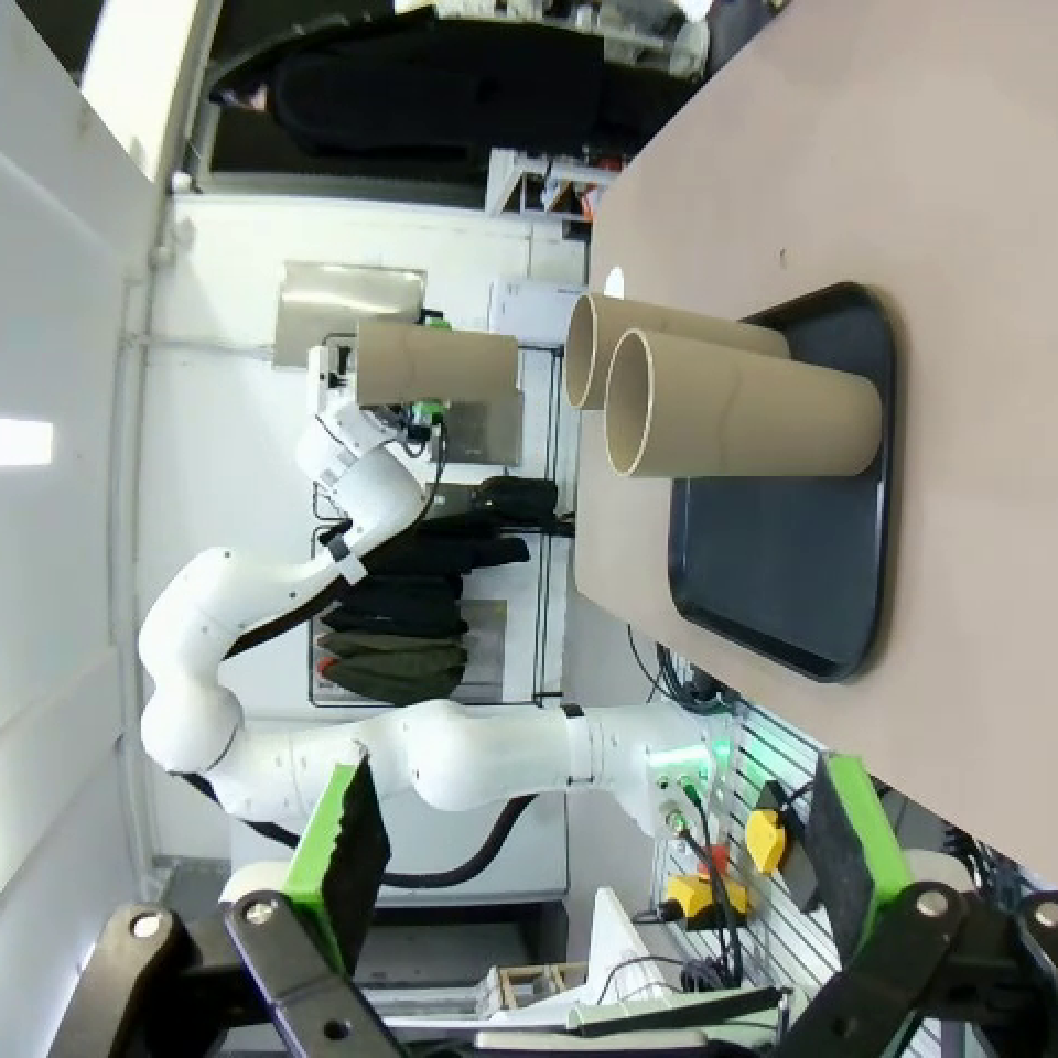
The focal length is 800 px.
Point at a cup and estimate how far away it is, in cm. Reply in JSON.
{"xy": [695, 408], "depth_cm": 42.0}
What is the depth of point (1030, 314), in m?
0.343
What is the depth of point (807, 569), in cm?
55.2
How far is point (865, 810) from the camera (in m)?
0.114
